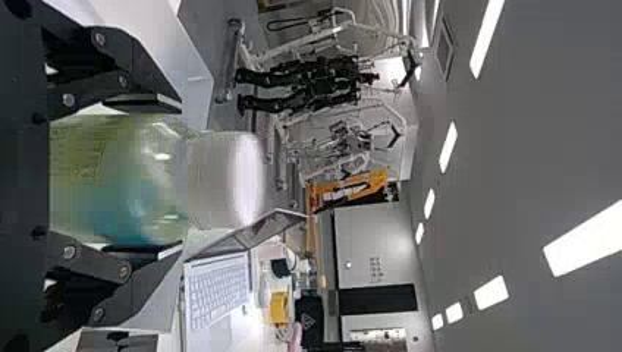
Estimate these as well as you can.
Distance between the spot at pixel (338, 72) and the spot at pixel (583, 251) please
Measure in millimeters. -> About 2453 millimeters
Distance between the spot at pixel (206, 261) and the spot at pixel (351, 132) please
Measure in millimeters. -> About 3437 millimeters
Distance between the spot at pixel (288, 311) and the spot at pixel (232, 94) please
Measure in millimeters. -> About 2357 millimeters
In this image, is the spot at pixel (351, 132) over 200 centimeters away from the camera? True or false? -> True
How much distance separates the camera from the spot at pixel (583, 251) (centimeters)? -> About 242.4 centimeters
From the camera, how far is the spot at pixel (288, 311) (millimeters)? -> About 1280 millimeters
